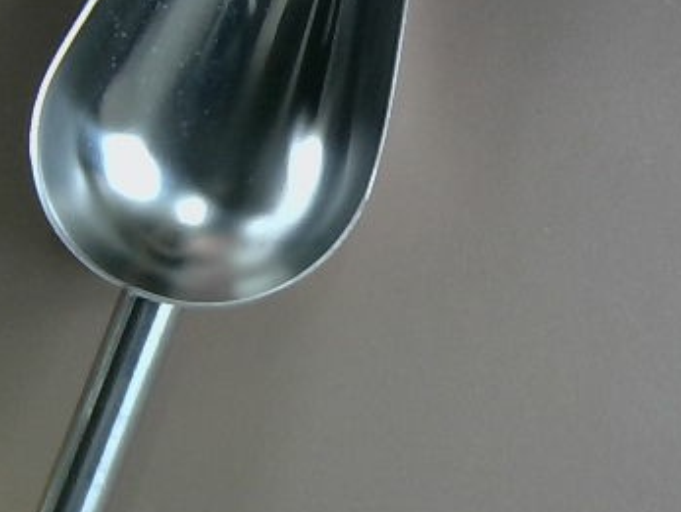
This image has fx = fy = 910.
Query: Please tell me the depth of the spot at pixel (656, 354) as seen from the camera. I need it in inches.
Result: 11.8 in
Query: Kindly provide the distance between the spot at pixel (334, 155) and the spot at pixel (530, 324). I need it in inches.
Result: 3.6 in
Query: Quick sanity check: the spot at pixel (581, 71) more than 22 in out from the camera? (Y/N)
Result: N
